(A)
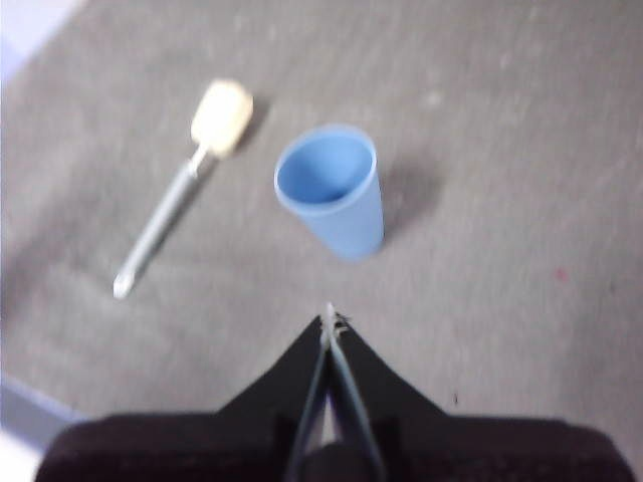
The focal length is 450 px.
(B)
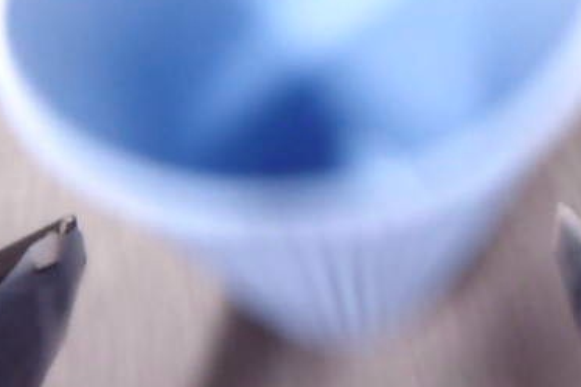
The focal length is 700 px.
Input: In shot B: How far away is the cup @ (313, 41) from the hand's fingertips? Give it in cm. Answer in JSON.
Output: {"answer_cm": 4.2}
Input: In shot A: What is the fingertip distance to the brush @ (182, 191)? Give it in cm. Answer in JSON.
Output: {"answer_cm": 43.0}
